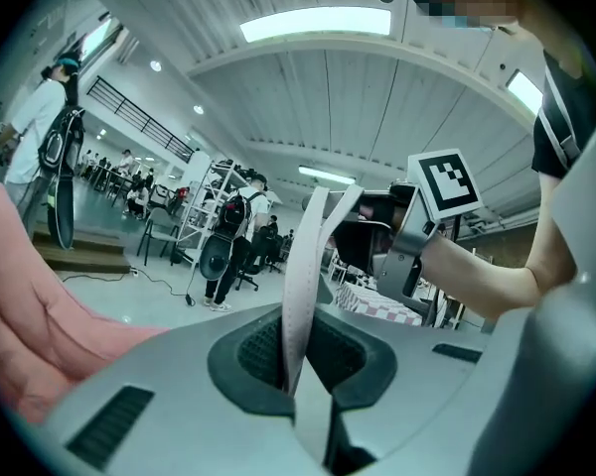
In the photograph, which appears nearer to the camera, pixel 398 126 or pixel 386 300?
pixel 386 300

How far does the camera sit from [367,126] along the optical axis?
1.817m

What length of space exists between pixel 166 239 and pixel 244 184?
181.6 cm

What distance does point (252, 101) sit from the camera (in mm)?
1896

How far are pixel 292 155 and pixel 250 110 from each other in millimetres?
1230

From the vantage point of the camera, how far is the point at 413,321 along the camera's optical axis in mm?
1009

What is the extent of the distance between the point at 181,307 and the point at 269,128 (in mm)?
3258

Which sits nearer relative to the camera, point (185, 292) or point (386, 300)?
point (386, 300)

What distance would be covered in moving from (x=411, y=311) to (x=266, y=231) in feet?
7.075

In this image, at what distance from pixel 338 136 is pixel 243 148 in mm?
2184

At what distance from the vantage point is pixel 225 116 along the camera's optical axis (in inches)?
87.97

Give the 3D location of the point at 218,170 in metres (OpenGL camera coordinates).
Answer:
(-1.576, 1.333, -2.595)

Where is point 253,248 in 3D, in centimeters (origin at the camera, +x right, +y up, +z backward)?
(-71.1, -17.2, -237.5)

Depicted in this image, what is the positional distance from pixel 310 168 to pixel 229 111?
200.7 cm

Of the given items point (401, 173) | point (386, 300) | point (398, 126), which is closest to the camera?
point (386, 300)

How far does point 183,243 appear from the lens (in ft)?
8.144

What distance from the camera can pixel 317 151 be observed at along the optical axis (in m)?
2.805

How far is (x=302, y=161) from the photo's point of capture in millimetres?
3281

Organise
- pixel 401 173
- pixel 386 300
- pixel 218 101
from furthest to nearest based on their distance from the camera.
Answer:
pixel 401 173, pixel 218 101, pixel 386 300

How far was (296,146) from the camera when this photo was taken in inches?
113.54

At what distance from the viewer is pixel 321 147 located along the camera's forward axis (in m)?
2.705

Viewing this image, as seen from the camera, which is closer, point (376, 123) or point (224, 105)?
point (376, 123)

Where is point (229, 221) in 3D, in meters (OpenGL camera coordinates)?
(-0.685, 0.161, -1.435)
